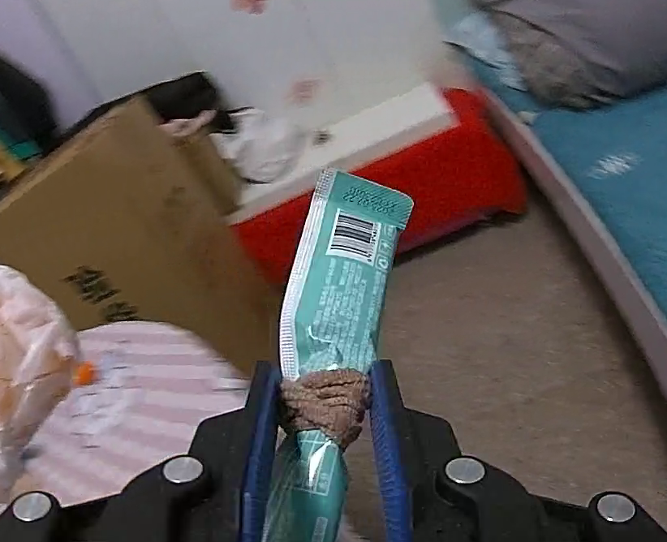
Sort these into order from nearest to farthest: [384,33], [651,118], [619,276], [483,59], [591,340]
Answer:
[619,276]
[651,118]
[591,340]
[483,59]
[384,33]

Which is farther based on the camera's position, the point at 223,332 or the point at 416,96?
the point at 416,96

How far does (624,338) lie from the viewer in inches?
37.78

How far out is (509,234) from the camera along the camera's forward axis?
1383mm

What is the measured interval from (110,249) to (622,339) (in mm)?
1138

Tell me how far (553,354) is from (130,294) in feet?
3.193

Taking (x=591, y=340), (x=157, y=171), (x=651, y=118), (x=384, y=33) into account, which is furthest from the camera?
(x=384, y=33)

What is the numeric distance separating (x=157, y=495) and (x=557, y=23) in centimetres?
101.5

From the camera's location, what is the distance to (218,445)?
0.294 feet

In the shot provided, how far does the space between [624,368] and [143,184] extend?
1.101 metres

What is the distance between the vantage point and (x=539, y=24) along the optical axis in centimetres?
84.7

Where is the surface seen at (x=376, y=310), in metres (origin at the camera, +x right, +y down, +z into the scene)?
(0.012, 0.011, 0.141)

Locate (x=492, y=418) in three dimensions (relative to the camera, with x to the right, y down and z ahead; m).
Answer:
(0.337, 0.313, 0.993)

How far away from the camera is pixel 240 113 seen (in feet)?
4.776

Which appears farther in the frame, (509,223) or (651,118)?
(509,223)

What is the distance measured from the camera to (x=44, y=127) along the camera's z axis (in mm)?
1242

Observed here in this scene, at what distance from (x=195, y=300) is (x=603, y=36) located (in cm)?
103.3

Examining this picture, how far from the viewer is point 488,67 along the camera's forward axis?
1.235 metres

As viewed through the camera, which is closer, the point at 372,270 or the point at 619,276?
the point at 372,270

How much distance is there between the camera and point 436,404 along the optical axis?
1095mm

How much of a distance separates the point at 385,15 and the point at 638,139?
0.913 metres

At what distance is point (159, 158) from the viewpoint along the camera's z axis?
3.692 feet

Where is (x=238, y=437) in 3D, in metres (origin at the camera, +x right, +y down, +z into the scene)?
(-0.018, 0.032, 0.092)
